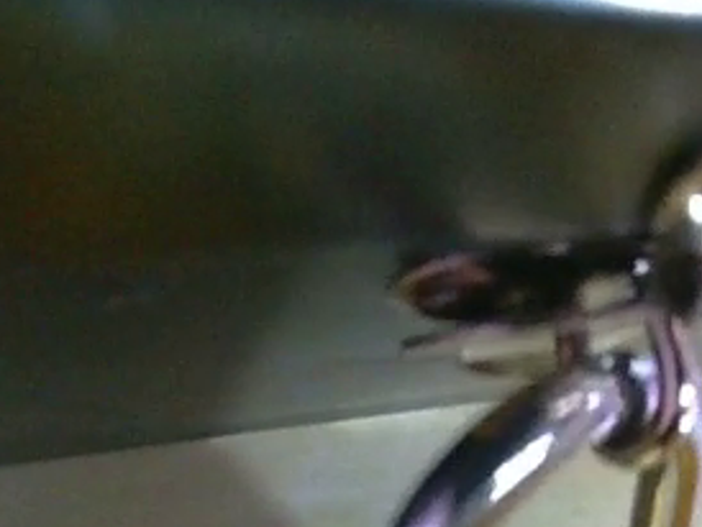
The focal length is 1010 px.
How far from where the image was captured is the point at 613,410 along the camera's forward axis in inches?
1.88

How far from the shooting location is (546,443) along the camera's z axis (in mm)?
45

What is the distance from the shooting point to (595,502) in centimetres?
10.9

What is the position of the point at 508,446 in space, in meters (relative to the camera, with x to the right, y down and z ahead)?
(0.007, 0.008, 0.044)

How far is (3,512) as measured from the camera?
0.09m

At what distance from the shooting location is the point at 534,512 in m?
0.11

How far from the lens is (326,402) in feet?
0.29

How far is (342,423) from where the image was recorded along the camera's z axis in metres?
0.10

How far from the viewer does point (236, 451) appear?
9.9 cm

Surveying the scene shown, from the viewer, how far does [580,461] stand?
11.0cm
